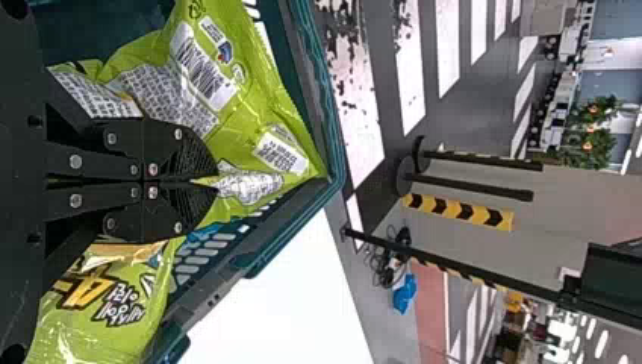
In this picture, how far from the camera is the point at (x=638, y=205)? A rough figure will do.
2.1 meters

What depth does the camera see the point at (x=585, y=85) at? A rough figure will do.
11.4 meters

Is it the point at (x=408, y=293) or the point at (x=305, y=72) that's closer to the camera?
The point at (x=305, y=72)

whats closer to the camera the point at (x=397, y=140) or the point at (x=445, y=37)
The point at (x=397, y=140)

I need the actual distance from the point at (x=397, y=140) to the point at (x=305, y=72), not the on-screen one. A rough figure will do.
2.3 meters

Depth reading at the point at (x=639, y=126)? A rough figure will do.
9.5 meters

